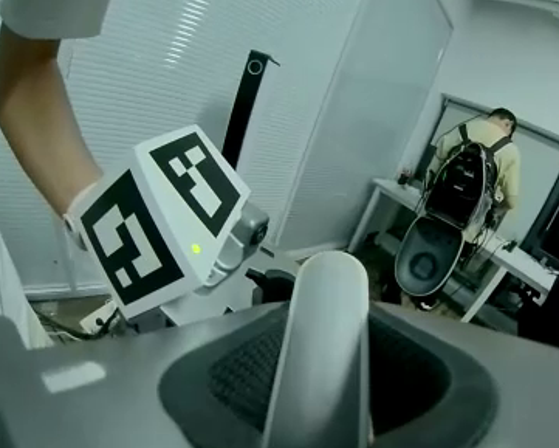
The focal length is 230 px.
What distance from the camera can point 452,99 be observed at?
1.758 meters

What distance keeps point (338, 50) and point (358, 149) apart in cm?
75.4

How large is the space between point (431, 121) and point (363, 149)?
1.134 metres

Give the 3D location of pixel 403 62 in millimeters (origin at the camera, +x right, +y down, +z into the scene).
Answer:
(882, -1189, 1314)

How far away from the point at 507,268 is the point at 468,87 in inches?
69.90

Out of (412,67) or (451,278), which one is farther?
(451,278)

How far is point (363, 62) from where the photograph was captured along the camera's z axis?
1.160m

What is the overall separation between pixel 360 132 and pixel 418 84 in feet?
2.675

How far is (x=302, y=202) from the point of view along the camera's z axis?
1.600 metres

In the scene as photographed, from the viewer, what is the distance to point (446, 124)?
1913mm

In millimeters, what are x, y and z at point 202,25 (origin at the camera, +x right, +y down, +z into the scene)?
(-337, -739, 717)

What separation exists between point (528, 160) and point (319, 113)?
2000mm

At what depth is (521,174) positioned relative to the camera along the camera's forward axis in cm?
140.0

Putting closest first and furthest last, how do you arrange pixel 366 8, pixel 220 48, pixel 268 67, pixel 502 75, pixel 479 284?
pixel 268 67 < pixel 220 48 < pixel 366 8 < pixel 502 75 < pixel 479 284

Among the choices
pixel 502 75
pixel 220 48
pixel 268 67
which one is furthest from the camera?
pixel 502 75

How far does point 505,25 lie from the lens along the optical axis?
107.6cm

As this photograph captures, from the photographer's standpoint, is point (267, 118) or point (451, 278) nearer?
point (267, 118)

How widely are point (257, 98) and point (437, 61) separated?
1.937 meters

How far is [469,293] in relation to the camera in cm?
194.6

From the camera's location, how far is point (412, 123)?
1.810 m

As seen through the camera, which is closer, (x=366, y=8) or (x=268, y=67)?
(x=268, y=67)

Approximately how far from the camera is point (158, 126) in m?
0.882

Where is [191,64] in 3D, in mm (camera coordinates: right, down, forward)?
(-375, -608, 796)
